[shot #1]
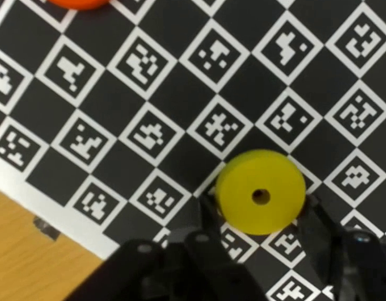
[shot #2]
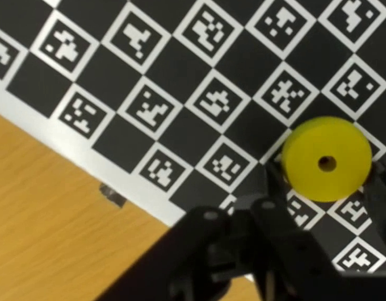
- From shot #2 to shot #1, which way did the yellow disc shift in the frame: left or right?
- left
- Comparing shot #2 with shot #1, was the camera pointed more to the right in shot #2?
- no
